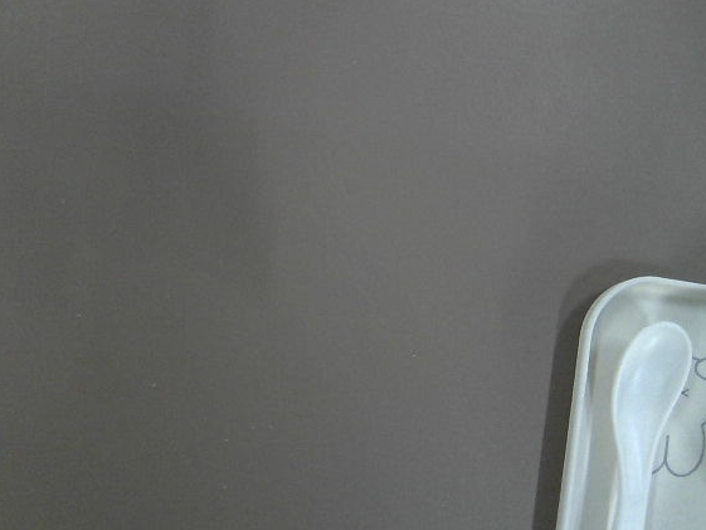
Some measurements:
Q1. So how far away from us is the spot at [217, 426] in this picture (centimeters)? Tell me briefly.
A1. In this image, the depth of the spot at [217, 426] is roughly 26.8 centimeters.

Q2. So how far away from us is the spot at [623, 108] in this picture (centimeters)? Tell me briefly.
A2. In this image, the depth of the spot at [623, 108] is roughly 30.3 centimeters.

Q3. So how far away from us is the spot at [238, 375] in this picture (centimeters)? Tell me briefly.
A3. In this image, the depth of the spot at [238, 375] is roughly 27.0 centimeters.

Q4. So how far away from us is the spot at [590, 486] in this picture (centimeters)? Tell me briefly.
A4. In this image, the depth of the spot at [590, 486] is roughly 29.2 centimeters.

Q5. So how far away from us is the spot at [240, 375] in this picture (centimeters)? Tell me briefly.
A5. In this image, the depth of the spot at [240, 375] is roughly 27.0 centimeters.

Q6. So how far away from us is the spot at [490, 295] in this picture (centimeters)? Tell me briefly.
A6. In this image, the depth of the spot at [490, 295] is roughly 28.9 centimeters.

